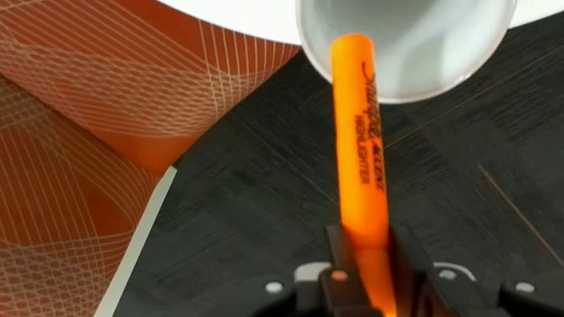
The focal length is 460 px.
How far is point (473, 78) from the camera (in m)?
1.123
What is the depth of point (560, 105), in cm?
114.5
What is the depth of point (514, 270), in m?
1.631
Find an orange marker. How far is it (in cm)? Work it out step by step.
Position in the image: (357, 122)
Edges: (339, 180), (384, 176)
Size in pixels = √((384 − 339)² + (180 − 176)²) = 45 px
Real size ≈ 1.6 cm
Distance = focal length × real size / size in pixels = 460 × 1.6 / 45 = 16.4 cm
